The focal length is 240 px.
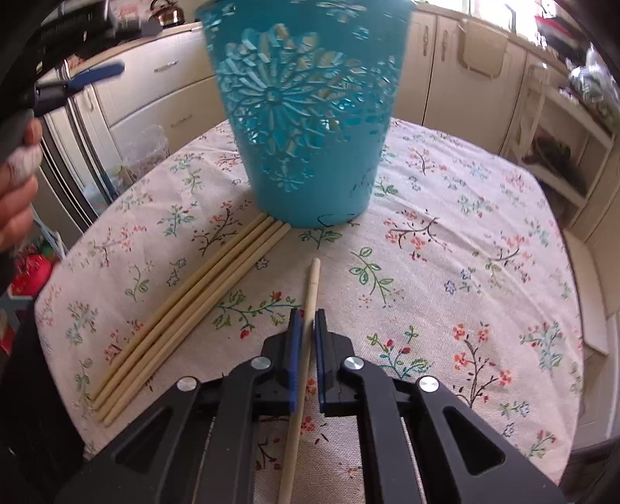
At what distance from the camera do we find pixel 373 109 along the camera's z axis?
4.15 inches

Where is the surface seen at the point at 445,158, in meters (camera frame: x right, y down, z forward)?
(0.165, -0.123, 0.239)

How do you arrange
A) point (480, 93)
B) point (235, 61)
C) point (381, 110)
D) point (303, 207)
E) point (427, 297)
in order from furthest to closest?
point (480, 93), point (303, 207), point (427, 297), point (381, 110), point (235, 61)

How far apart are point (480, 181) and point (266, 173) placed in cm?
23.8

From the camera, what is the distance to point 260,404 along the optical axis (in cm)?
6.3

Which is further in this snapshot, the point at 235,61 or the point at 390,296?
the point at 390,296

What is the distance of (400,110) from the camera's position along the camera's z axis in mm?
833

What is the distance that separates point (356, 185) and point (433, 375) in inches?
4.90

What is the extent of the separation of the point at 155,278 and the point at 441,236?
21.9 cm

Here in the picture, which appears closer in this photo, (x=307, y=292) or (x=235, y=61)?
(x=235, y=61)

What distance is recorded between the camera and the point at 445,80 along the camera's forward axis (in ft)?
2.024

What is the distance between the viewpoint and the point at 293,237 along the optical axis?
170 millimetres

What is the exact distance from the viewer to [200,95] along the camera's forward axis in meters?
0.984

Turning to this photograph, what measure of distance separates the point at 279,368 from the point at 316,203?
0.355 ft

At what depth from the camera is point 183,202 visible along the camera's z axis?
20.0 cm

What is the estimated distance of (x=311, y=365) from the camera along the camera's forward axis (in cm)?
11.2

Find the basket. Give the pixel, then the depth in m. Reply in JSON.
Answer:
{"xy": [306, 116], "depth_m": 0.101}

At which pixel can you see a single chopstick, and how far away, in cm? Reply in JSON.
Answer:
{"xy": [313, 279], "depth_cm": 14.2}

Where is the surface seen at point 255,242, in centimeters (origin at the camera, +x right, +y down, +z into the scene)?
(-3.8, -1.2, 16.3)
